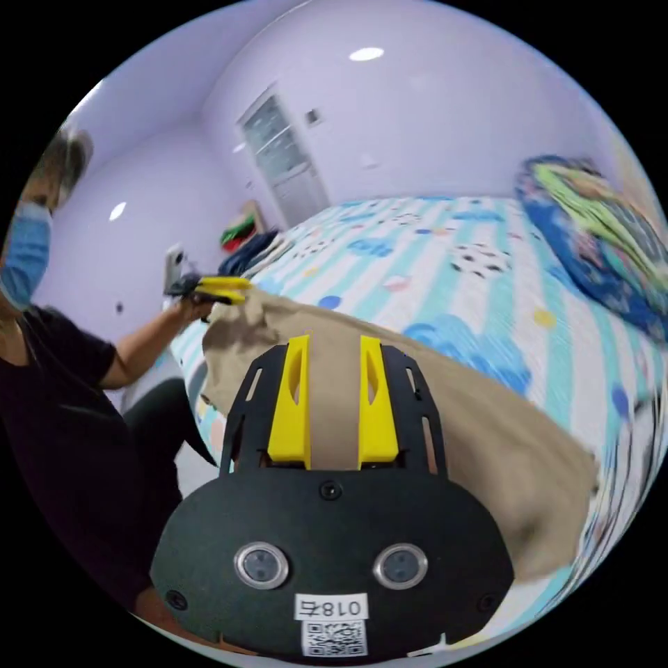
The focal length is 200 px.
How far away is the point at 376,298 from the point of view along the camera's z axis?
1.505 ft

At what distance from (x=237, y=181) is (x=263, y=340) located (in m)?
3.020

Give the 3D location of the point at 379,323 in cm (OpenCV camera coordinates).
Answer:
(9.0, -3.5, 40.1)

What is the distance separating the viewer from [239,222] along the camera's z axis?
88.20 inches

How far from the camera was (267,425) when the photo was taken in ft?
0.222

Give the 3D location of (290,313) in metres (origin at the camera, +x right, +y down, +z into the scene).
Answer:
(-0.117, -0.067, 0.490)

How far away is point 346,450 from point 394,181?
159.4cm

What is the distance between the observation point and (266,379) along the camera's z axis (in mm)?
86

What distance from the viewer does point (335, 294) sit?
52.6cm

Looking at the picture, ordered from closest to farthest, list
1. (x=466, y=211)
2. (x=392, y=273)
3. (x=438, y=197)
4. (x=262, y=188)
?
(x=392, y=273) → (x=466, y=211) → (x=438, y=197) → (x=262, y=188)

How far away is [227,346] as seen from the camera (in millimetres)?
468

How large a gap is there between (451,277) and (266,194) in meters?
2.549

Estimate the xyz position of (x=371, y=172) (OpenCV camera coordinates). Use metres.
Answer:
(0.262, -1.252, 1.139)

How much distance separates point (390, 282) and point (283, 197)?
2180mm

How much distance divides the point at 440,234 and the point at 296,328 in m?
0.594

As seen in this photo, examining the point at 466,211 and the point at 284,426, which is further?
the point at 466,211

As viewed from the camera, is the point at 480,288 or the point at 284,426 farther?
the point at 480,288

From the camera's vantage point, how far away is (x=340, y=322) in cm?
40.8

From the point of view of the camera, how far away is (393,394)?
80 mm

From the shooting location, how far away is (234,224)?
223.1 centimetres

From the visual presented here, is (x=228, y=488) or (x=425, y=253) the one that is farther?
(x=425, y=253)

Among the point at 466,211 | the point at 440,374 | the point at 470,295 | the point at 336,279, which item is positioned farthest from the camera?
the point at 466,211

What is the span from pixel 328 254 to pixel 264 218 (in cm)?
233.0
